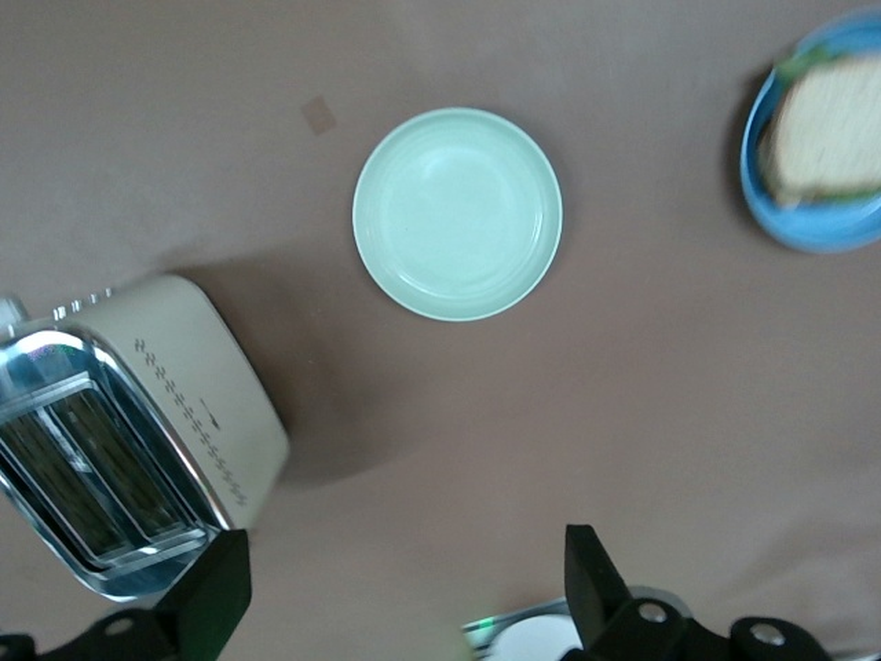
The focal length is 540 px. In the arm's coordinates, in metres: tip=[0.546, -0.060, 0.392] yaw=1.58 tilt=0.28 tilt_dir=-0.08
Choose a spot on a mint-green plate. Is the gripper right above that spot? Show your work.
Mint-green plate: pixel (457, 214)
Spot straight below the gripper: (443, 257)
Error right in the image ≈ 0.014 m
Error up in the image ≈ 0.043 m
Image right, in the arm's axes = (cos(yaw), sin(yaw)) = (cos(1.58), sin(1.58)) = (-0.009, 1.000)
Image up, in the arm's axes = (-sin(yaw), cos(yaw)) = (-1.000, -0.009)
Move = error right · image right + error up · image up = 0.014 · (-0.009, 1.000) + 0.043 · (-1.000, -0.009) = (-0.043, 0.014) m
New position = tip + move = (0.546, -0.060) + (-0.043, 0.014) = (0.503, -0.046) m
Length of the move = √((-0.043)² + 0.014²) = 0.045 m
Lined up (within 0.02 m)? 0.045 ≥ 0.02, so no
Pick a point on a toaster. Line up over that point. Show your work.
Toaster: pixel (145, 439)
Spot straight below the gripper: (443, 257)
Error right in the image ≈ -0.229 m
Error up in the image ≈ -0.100 m
Image right, in the arm's axes = (cos(yaw), sin(yaw)) = (cos(1.58), sin(1.58)) = (-0.009, 1.000)
Image up, in the arm's axes = (-sin(yaw), cos(yaw)) = (-1.000, -0.009)
Move = error right · image right + error up · image up = -0.229 · (-0.009, 1.000) + (-0.100) · (-1.000, -0.009) = (0.102, -0.228) m
New position = tip + move = (0.546, -0.060) + (0.102, -0.228) = (0.648, -0.288) m
Length of the move = √(0.102² + (-0.228)²) = 0.250 m
Lined up to begin with (within 0.02 m)? 0.250 ≥ 0.02, so no
